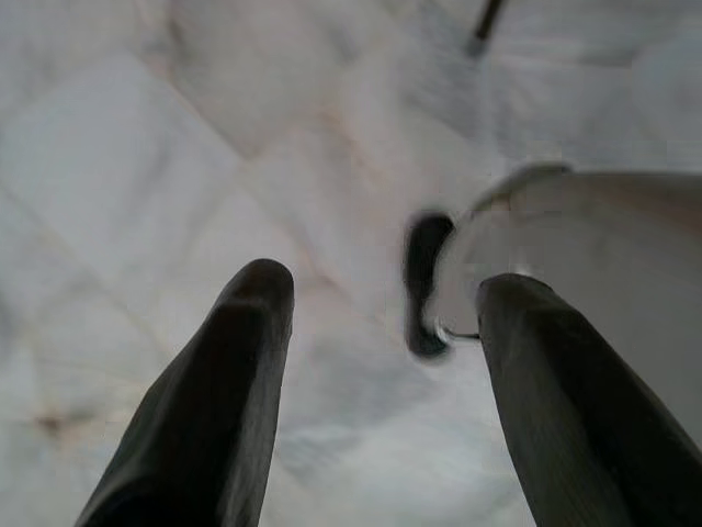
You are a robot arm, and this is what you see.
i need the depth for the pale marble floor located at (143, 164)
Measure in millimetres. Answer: 642
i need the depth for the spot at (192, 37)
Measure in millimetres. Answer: 622
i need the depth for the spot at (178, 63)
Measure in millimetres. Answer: 627
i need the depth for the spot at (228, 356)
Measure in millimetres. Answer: 64
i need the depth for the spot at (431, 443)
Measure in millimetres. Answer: 619
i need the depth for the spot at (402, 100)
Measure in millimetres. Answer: 599
